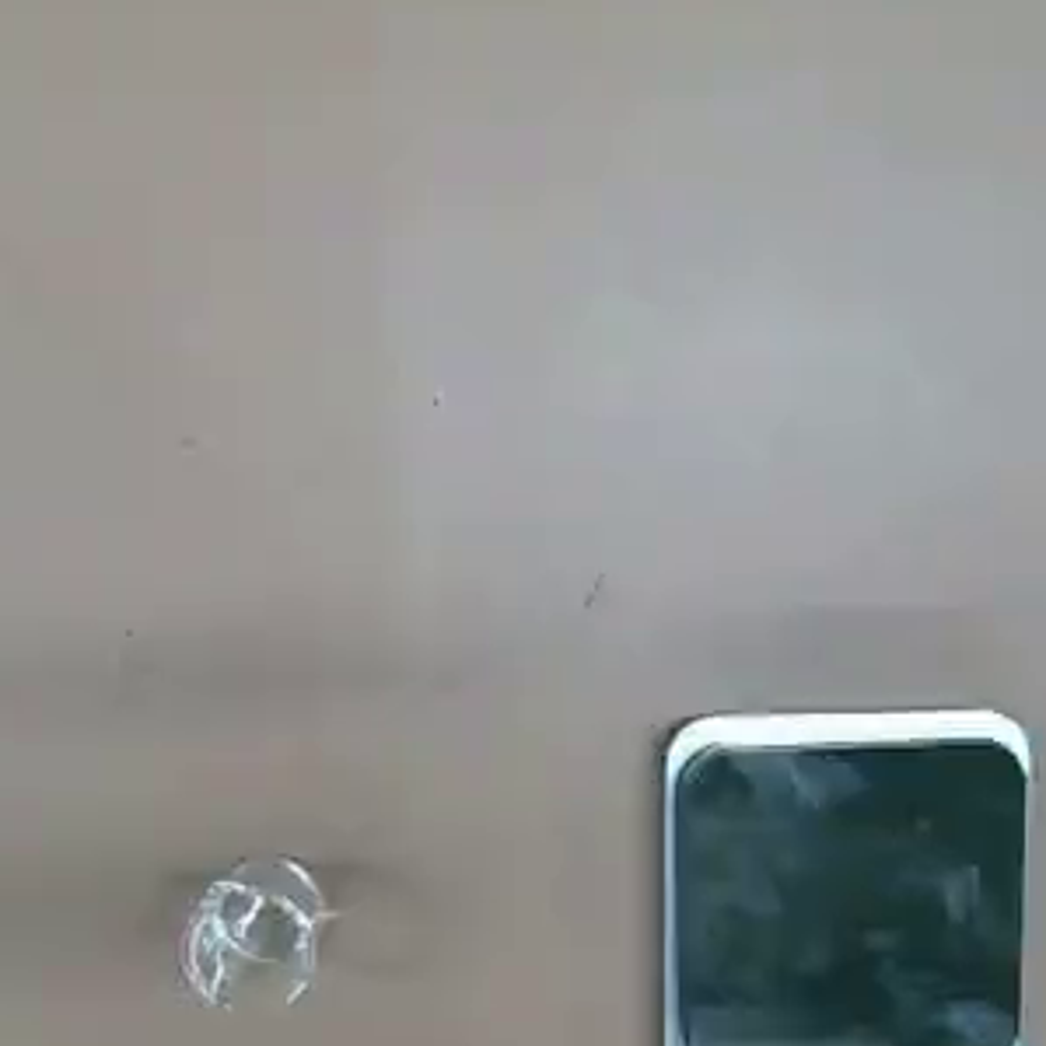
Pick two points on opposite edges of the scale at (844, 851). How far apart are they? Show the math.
Physical size ≈ 14.0 cm
Edge pixels: (667, 953), (1021, 949)
Apparent size = √((1021 − 667)² + (953 − 949)²) = 354 px
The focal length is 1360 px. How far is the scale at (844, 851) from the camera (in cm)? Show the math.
Distance from the camera = focal length × physical size ÷ apparent size = 1360 × 14.0 ÷ 354 = 53.8 cm
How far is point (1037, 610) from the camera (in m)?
0.55
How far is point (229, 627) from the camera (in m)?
0.54
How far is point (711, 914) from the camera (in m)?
0.54
